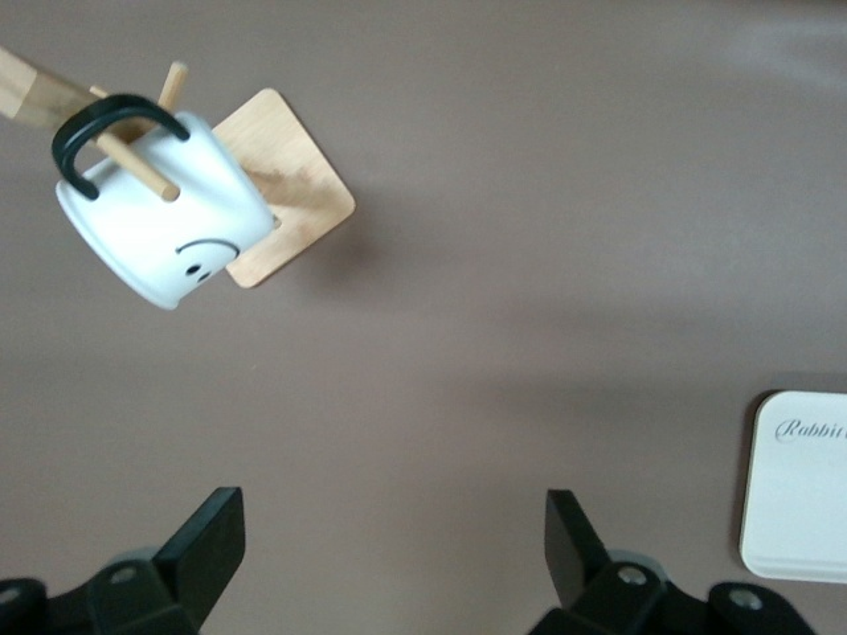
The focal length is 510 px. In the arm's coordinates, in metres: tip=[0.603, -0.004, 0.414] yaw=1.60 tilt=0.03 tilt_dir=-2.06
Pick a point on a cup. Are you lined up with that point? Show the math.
Cup: pixel (163, 248)
Going straight down, the gripper lands at: (430, 351)
Offset right in the image ≈ -0.140 m
Offset up in the image ≈ 0.099 m
Image right, in the arm's axes = (cos(yaw), sin(yaw)) = (cos(1.60), sin(1.60)) = (-0.029, 1.000)
Image up, in the arm's axes = (-sin(yaw), cos(yaw)) = (-1.000, -0.029)
Move = offset right × image right + offset up × image up = -0.140 × (-0.029, 1.000) + 0.099 × (-1.000, -0.029) = (-0.095, -0.143) m
Target = tip + move = (0.603, -0.004) + (-0.095, -0.143) = (0.508, -0.147) m
Distance to move = √((-0.095)² + (-0.143)²) = 0.172 m
Lined up (within 0.02 m)? 0.172 ≥ 0.02, so no
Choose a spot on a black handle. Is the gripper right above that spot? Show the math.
Black handle: pixel (107, 111)
Going straight down, the gripper lands at: (430, 351)
Offset right in the image ≈ -0.147 m
Offset up in the image ≈ 0.163 m
Image right, in the arm's axes = (cos(yaw), sin(yaw)) = (cos(1.60), sin(1.60)) = (-0.029, 1.000)
Image up, in the arm's axes = (-sin(yaw), cos(yaw)) = (-1.000, -0.029)
Move = offset right × image right + offset up × image up = -0.147 × (-0.029, 1.000) + 0.163 × (-1.000, -0.029) = (-0.159, -0.152) m
Target = tip + move = (0.603, -0.004) + (-0.159, -0.152) = (0.444, -0.156) m
Distance to move = √((-0.159)² + (-0.152)²) = 0.220 m
Lined up (within 0.02 m)? 0.220 ≥ 0.02, so no
